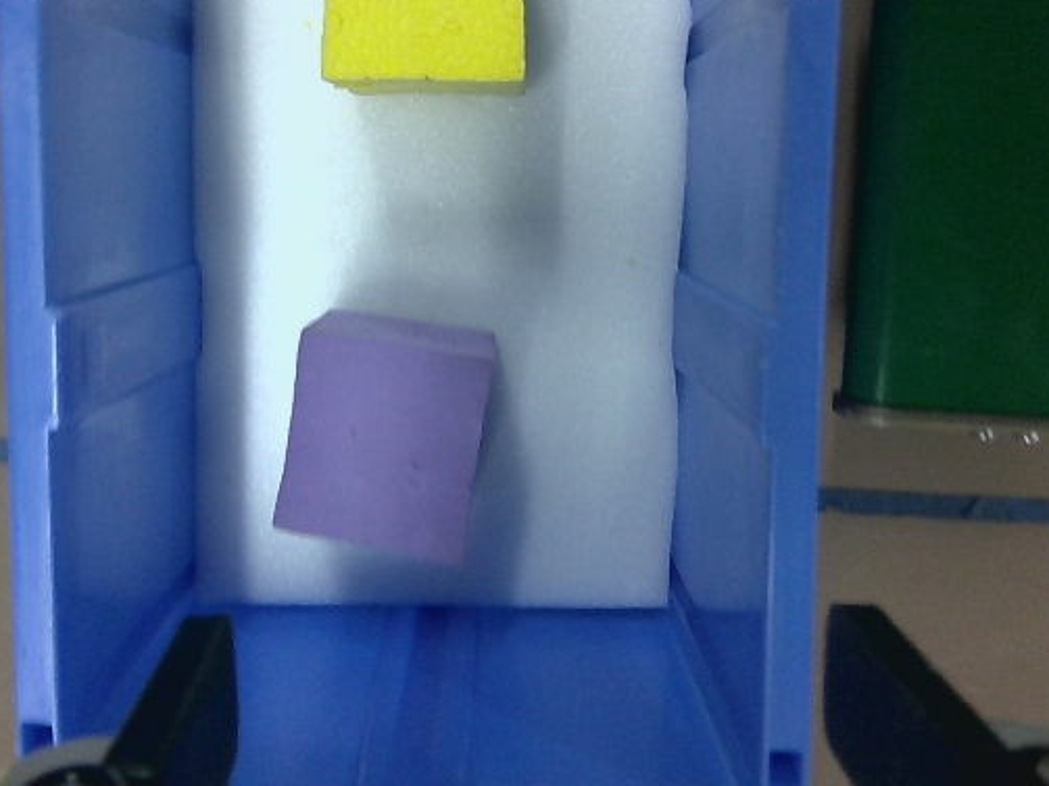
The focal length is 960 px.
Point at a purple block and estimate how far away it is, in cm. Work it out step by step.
Position in the image: (388, 390)
Edge pixels: (294, 419), (479, 450)
Apparent size = √((479 − 294)² + (450 − 419)²) = 188 px
Actual size ≈ 5.5 cm
Distance from the camera = focal length × actual size ÷ apparent size = 960 × 5.5 ÷ 188 = 28.1 cm
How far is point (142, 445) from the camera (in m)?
0.30
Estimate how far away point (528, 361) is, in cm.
33.9
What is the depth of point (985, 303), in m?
0.29
